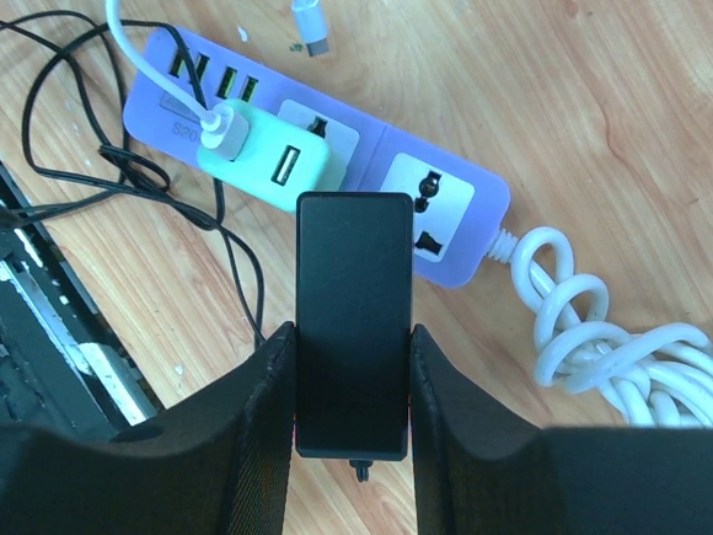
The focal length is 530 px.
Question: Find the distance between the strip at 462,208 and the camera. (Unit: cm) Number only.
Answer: 20.5

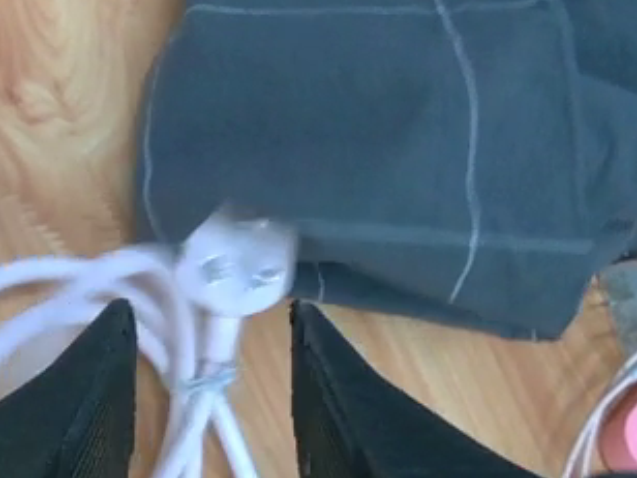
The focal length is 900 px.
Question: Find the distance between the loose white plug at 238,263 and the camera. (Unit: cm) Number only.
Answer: 26.6

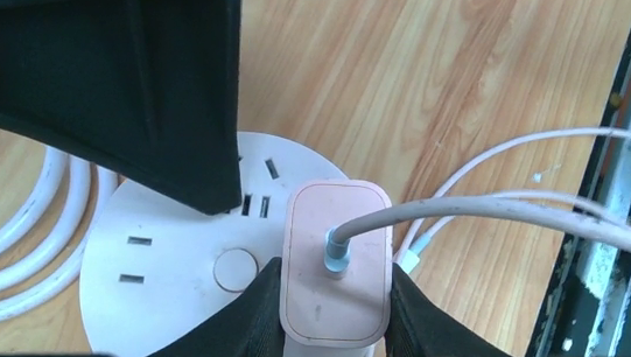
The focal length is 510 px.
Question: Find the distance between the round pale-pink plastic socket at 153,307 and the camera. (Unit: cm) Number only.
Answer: 16.0

